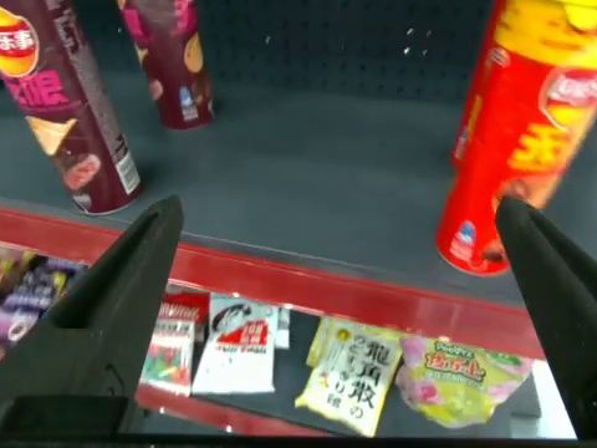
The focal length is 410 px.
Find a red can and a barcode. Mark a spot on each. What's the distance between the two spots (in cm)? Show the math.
Red can: pixel (159, 19), depth: about 37.9 cm
Barcode: pixel (126, 167), depth: about 37.5 cm
Offset across the image: about 14.2 cm
Depth offset = 37.9 - 37.5 = 0.4 cm
Distance = sqrt(offset across the image^2 + depth offset^2) = sqrt(14.2^2 + 0.4^2) = 14.2 cm
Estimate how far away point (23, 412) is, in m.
0.06
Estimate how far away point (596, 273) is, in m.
0.09
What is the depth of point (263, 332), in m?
0.71
